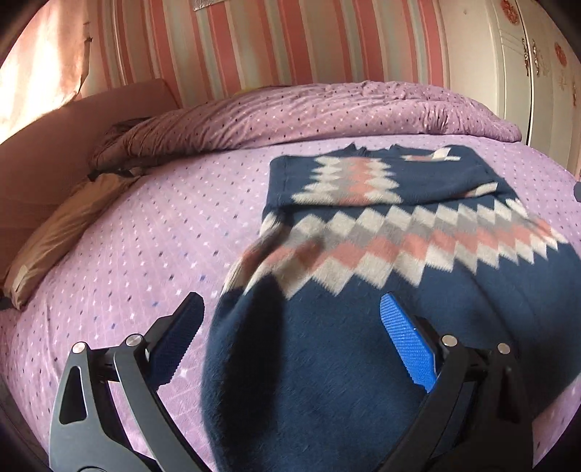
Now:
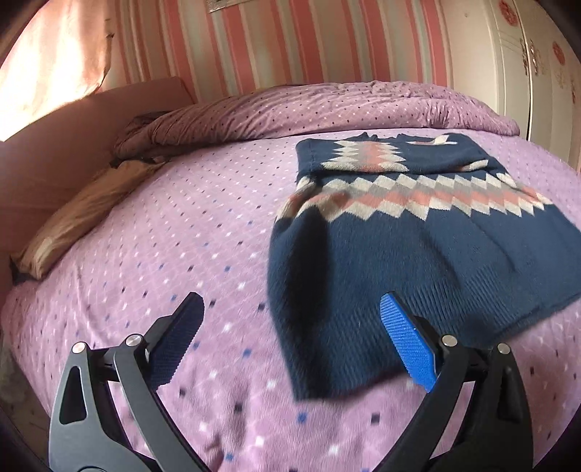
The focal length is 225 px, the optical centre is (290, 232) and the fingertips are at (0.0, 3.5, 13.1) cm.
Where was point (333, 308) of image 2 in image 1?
[277, 423]
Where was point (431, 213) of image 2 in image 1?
[427, 276]
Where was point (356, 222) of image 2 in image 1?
[322, 301]
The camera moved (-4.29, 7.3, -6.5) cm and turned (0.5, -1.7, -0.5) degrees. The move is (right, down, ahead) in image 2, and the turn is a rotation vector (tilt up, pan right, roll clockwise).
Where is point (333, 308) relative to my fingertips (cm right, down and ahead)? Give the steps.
Same point in image 1: (277, 423)
Lens distortion: too large to triangulate
Estimated depth ≈ 18.0 cm
Right of the camera ≈ 3.6 cm
Down from the camera ≈ 6.4 cm
Offset = (right, down, depth) − fingertips = (3.6, 6.4, 18.0) − (0.0, 3.5, 13.1) = (3.6, 2.9, 4.9) cm
Is that point where the fingertips would close? no
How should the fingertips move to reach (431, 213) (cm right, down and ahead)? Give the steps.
Same point in image 1: (427, 276)
Lens distortion: too large to triangulate
Estimated depth ≈ 26.5 cm
Right of the camera ≈ 19.4 cm
Down from the camera ≈ -2.6 cm
Offset = (right, down, depth) − fingertips = (19.4, -2.6, 26.5) − (0.0, 3.5, 13.1) = (19.4, -6.1, 13.4) cm
Is that point where the fingertips would close? no
